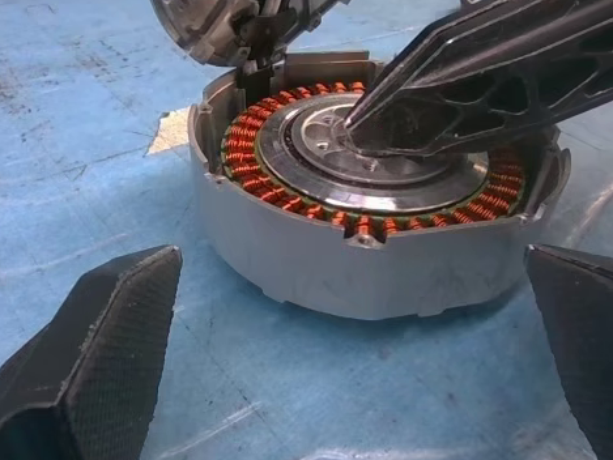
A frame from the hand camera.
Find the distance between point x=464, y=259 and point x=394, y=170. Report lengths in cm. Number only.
2.9
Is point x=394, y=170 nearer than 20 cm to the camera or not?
yes
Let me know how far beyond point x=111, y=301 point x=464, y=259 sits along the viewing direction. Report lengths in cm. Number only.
3.1
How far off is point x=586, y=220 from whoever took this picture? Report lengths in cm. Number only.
16.2
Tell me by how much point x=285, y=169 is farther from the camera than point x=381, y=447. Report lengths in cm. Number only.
2.3
